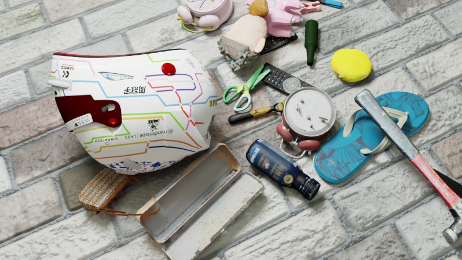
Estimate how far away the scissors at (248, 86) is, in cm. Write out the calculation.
Opposite edges: (269, 69), (235, 111)
Real size parallel to the image plane: about 12.1 cm
Size in pixels = sqrt((269 - 235)^2 + (111 - 69)^2) = 54 px
Focal length: about 500 px
Distance = focal length * real size / size in pixels = 500 * 12.1 / 54 = 112.0 cm
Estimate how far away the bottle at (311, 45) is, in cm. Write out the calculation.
Opposite edges: (311, 19), (310, 66)
Real size parallel to the image plane: about 11.1 cm
Size in pixels = sqrt((311 - 310)^2 + (66 - 19)^2) = 47 px
Distance = focal length * real size / size in pixels = 500 * 11.1 / 47 = 118.1 cm
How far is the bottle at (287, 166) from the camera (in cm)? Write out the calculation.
Opposite edges: (249, 146), (317, 193)
Real size parallel to the image plane: about 16.3 cm
Size in pixels = sqrt((317 - 249)^2 + (193 - 146)^2) = 83 px
Distance = focal length * real size / size in pixels = 500 * 16.3 / 83 = 98.2 cm
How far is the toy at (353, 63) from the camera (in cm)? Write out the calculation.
Opposite edges: (330, 65), (372, 65)
Real size parallel to the image plane: about 9.4 cm
Size in pixels = 372 - 330 = 42 px
Distance = focal length * real size / size in pixels = 500 * 9.4 / 42 = 111.9 cm
